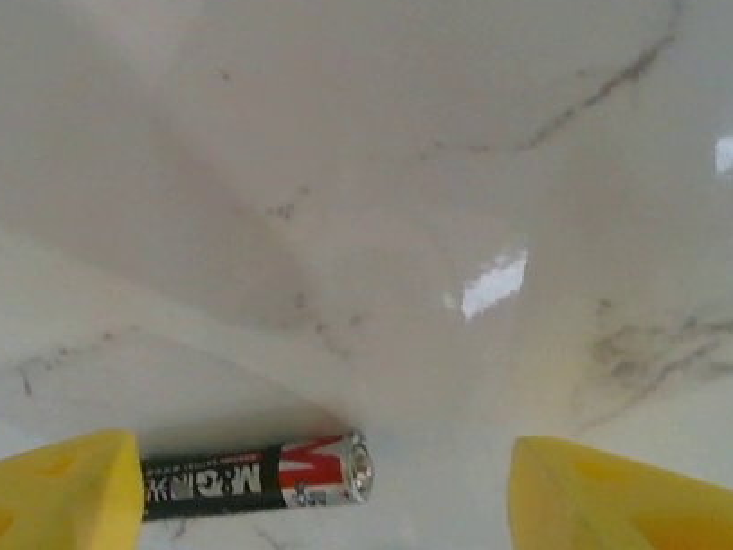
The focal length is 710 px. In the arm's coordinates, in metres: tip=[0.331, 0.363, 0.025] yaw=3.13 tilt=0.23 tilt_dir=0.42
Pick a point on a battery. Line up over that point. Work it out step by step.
Battery: pixel (328, 469)
Spot straight below the gripper: (345, 396)
Offset right in the picture ≈ -0.001 m
Offset up in the picture ≈ -0.008 m
Picture right, in the arm's axes = (cos(yaw), sin(yaw)) = (cos(3.13), sin(3.13)) = (-1.000, 0.012)
Picture up, in the arm's axes = (-sin(yaw), cos(yaw)) = (-0.012, -1.000)
Move = offset right * picture right + offset up * picture up = -0.001 * (-1.000, 0.012) + (-0.008) * (-0.012, -1.000) = (0.001, 0.008) m
Target = tip + move = (0.331, 0.363) + (0.001, 0.008) = (0.332, 0.371) m
Distance to move = sqrt(0.001^2 + 0.008^2) = 0.008 m
Lined up already (within 0.02 m)? 0.008 < 0.02, so yes
